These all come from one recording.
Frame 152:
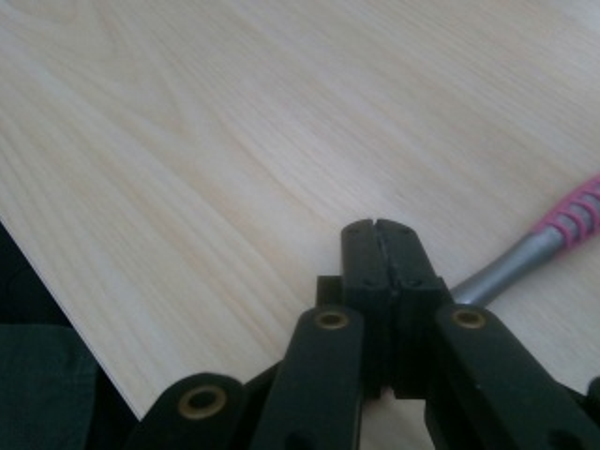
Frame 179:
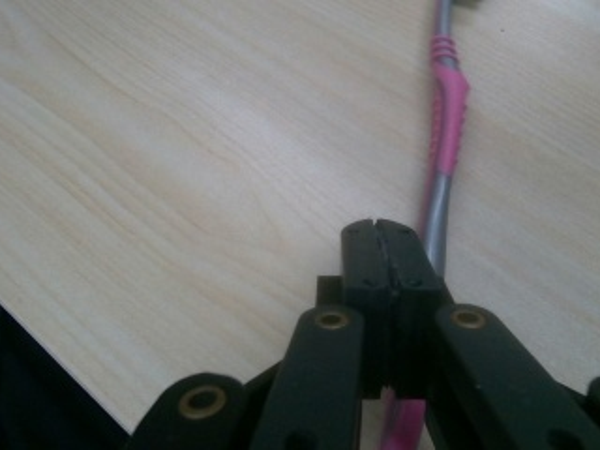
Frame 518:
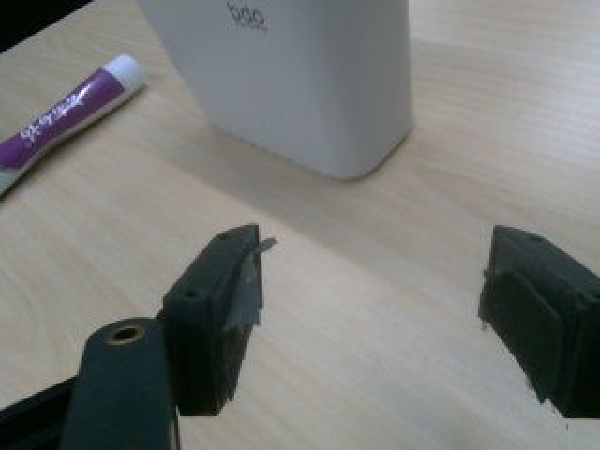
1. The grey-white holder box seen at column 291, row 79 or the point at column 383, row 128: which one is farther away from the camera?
The point at column 383, row 128
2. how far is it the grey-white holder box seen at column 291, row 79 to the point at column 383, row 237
84 millimetres
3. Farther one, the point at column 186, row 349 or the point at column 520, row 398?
The point at column 520, row 398
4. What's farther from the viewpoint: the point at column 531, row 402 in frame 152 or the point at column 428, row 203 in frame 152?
The point at column 428, row 203 in frame 152
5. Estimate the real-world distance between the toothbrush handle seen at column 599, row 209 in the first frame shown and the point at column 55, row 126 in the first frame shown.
181 millimetres
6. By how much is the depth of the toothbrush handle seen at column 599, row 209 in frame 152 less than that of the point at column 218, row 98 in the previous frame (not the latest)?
32 millimetres
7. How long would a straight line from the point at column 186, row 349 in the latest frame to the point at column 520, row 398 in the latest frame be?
124 millimetres
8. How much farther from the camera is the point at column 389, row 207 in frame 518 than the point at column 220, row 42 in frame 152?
49 millimetres
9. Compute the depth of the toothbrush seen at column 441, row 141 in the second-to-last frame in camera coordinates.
121 millimetres
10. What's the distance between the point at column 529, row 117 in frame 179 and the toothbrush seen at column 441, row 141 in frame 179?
30 millimetres
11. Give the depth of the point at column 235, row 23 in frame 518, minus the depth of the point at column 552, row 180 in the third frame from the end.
58 millimetres
